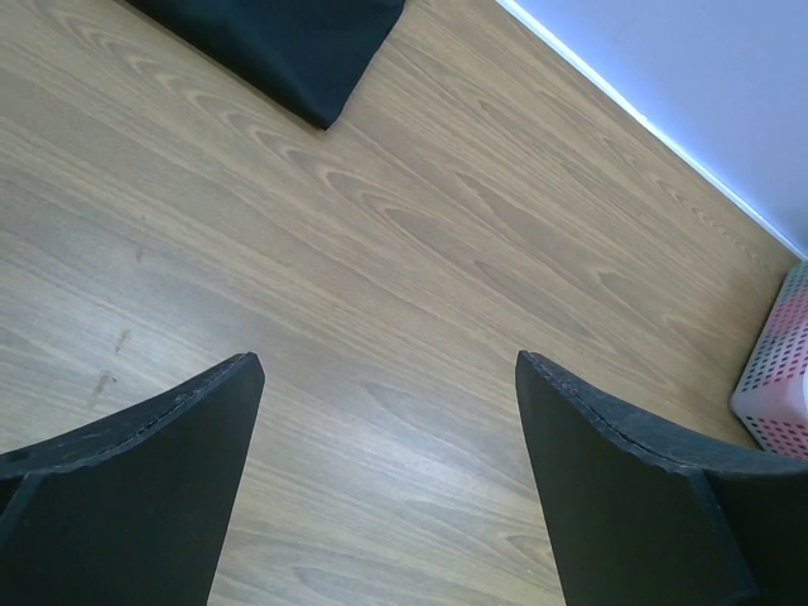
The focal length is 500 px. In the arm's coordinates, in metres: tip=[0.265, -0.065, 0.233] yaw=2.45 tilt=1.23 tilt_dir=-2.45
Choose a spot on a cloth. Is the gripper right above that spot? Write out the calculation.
Cloth: at (304, 51)
Where the gripper would land: (254, 419)
Error right in the image ≈ 0.008 m
Error up in the image ≈ 0.283 m
Image right, in the arm's axes = (cos(yaw), sin(yaw)) = (cos(2.45), sin(2.45)) = (-0.770, 0.638)
Image up, in the arm's axes = (-sin(yaw), cos(yaw)) = (-0.638, -0.770)
Move = error right × image right + error up × image up = 0.008 × (-0.770, 0.638) + 0.283 × (-0.638, -0.770) = (-0.187, -0.213) m
New position = tip + move = (0.265, -0.065) + (-0.187, -0.213) = (0.078, -0.278) m
Distance to move = √((-0.187)² + (-0.213)²) = 0.283 m
Lined up (within 0.02 m)? 0.283 ≥ 0.02, so no
